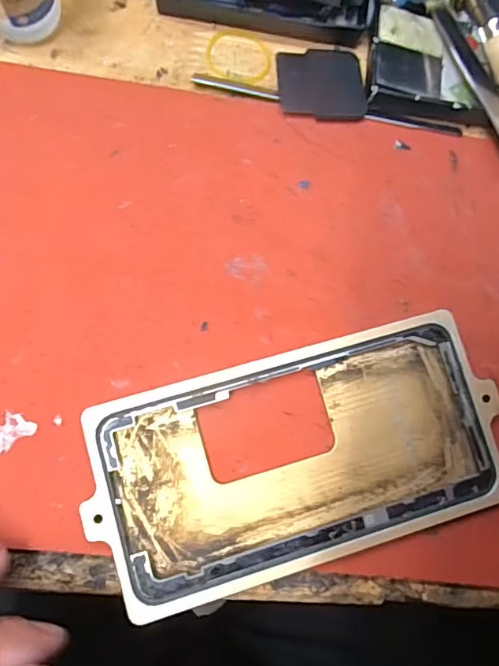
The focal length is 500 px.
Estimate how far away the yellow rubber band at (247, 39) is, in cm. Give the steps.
Opposite edges: (205, 56), (272, 56)
Actual span ~ 3.2 cm
Span in pixels = 272 - 205 = 67 px
Depth = focal length * actual span / span in pixels = 500 * 3.2 / 67 = 23.9 cm
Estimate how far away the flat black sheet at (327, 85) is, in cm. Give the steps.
Opposite edges: (277, 88), (364, 88)
Actual span ~ 4.1 cm
Span in pixels = 364 - 277 = 87 px
Depth = focal length * actual span / span in pixels = 500 * 4.1 / 87 = 23.6 cm
